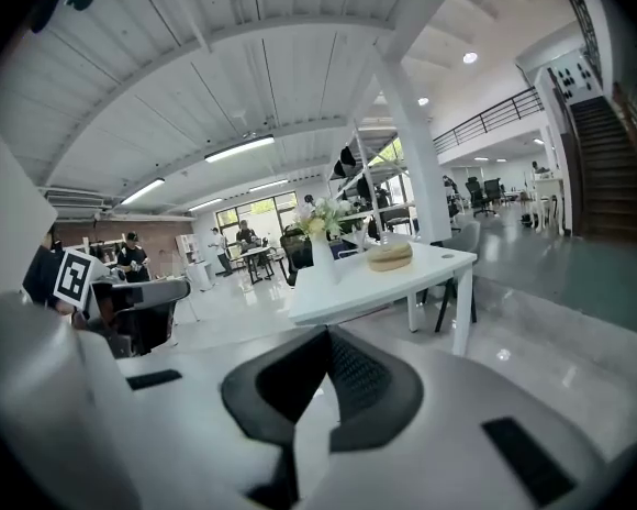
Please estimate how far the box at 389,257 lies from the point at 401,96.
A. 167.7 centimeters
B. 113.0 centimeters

A

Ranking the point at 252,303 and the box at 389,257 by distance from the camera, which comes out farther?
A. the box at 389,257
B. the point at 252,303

B

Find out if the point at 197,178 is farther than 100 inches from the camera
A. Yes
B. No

A

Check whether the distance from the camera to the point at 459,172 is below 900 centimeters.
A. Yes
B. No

A

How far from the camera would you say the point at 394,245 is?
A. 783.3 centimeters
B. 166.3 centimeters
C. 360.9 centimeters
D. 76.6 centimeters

D

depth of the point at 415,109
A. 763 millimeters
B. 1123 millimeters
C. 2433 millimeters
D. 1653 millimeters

B

